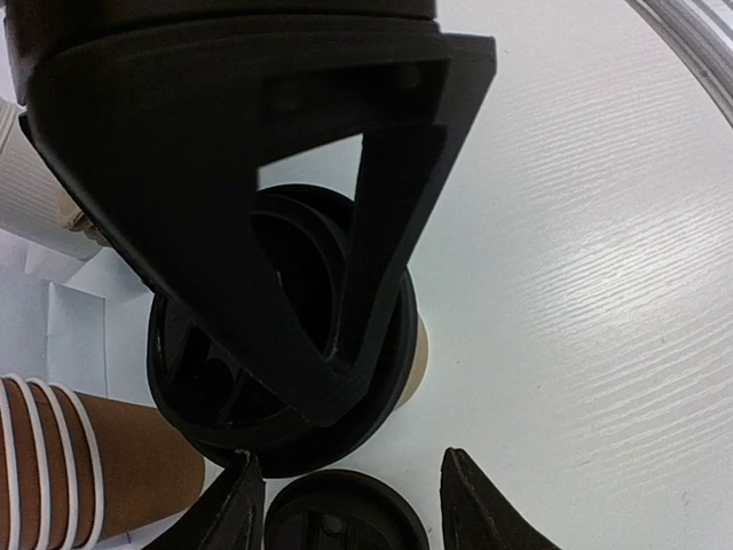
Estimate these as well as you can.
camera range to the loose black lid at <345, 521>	0.152 m
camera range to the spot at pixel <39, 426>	0.110 m
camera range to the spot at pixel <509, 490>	0.146 m
